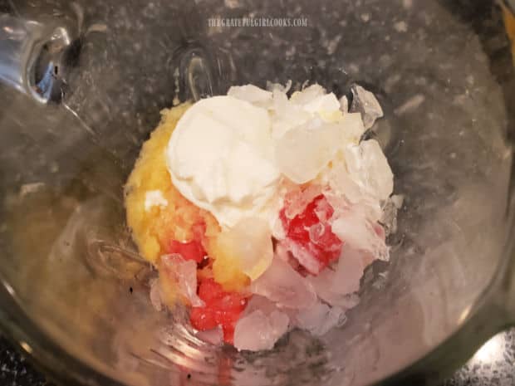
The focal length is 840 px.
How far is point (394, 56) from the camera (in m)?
0.296
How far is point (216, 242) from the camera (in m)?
0.286
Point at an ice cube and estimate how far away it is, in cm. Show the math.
Pixel: (284, 286)
Endpoints: (260, 276), (316, 300)
Size in the image = sqrt((316 - 260)^2 + (300 - 276)^2) = 61 px
Actual size: about 2.0 cm
Depth = focal length * actual size / size in the image = 840 * 2.0 / 61 = 27.5 cm
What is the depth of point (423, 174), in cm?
28.4
